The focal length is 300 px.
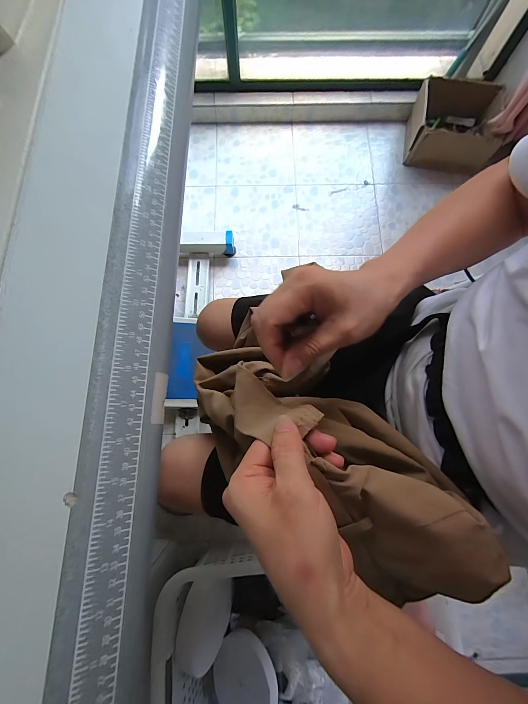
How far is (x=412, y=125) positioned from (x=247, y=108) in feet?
2.094

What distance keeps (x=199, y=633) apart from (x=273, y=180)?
133.9 centimetres

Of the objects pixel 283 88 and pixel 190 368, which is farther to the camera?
pixel 283 88

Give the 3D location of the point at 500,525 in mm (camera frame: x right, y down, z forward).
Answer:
(230, 170, 290)

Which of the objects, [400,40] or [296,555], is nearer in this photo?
[296,555]

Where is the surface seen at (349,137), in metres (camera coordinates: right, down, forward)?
(0.332, -0.834, 1.156)

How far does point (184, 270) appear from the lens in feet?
3.372

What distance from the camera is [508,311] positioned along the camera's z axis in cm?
24.3

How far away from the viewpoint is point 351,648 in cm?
16.2

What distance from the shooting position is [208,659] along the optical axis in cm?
64.2

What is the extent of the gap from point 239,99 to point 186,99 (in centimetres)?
20.0

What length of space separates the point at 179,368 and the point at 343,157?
0.996 metres

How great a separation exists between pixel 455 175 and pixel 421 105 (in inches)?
11.14

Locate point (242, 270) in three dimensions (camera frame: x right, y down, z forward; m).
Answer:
(-0.074, -0.279, 1.016)

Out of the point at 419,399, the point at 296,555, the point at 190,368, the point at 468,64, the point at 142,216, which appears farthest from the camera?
the point at 468,64

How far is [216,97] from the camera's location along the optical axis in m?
1.111

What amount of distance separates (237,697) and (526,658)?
2.378ft

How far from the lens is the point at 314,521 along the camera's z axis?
17.5 centimetres

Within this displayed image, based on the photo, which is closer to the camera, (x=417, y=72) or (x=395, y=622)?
(x=395, y=622)

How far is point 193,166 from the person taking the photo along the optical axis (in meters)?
1.097

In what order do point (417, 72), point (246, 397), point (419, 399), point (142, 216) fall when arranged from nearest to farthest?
1. point (142, 216)
2. point (246, 397)
3. point (419, 399)
4. point (417, 72)

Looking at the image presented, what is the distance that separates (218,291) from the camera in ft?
3.249

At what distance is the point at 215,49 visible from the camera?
1.066 meters
